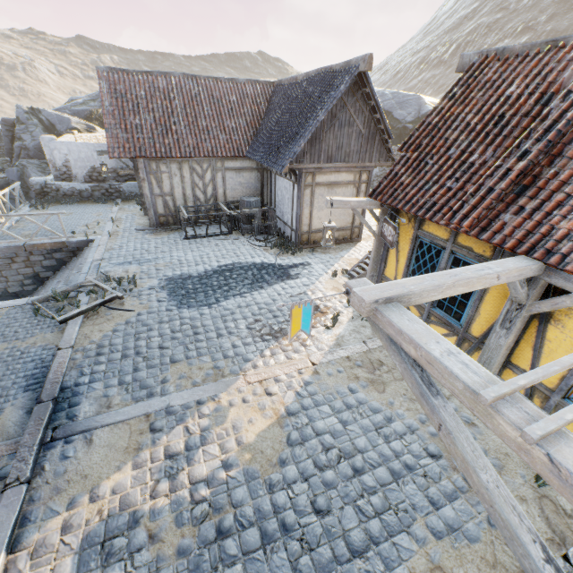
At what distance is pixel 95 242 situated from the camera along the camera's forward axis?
11273 millimetres

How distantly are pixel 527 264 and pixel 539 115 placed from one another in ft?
9.92

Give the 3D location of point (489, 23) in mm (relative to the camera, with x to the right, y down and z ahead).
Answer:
(52467, -67987, 74125)

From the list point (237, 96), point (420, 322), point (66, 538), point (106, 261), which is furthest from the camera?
point (237, 96)

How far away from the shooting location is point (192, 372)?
18.8ft

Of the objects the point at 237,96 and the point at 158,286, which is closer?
the point at 158,286

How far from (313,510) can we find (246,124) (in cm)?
1427

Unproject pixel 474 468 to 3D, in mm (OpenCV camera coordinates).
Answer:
(1433, 1385, 2178)

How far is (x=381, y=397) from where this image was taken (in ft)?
17.7

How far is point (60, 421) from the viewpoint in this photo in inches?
187

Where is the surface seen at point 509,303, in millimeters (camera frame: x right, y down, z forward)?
(3362, 249, 4312)

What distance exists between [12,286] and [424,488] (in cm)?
1515

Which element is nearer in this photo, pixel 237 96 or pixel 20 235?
pixel 20 235

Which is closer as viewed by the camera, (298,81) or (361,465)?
(361,465)

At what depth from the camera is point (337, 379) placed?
18.8 feet

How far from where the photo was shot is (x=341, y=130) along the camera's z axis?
9805mm

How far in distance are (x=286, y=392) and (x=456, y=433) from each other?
3.46 meters

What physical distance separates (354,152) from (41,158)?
24.4 m

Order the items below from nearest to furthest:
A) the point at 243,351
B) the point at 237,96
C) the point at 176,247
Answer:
the point at 243,351 → the point at 176,247 → the point at 237,96

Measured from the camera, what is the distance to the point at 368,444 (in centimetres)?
459

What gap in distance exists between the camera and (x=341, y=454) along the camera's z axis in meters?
4.44

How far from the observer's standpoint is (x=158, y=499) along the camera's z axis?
12.6 ft

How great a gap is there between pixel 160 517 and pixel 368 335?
518 cm
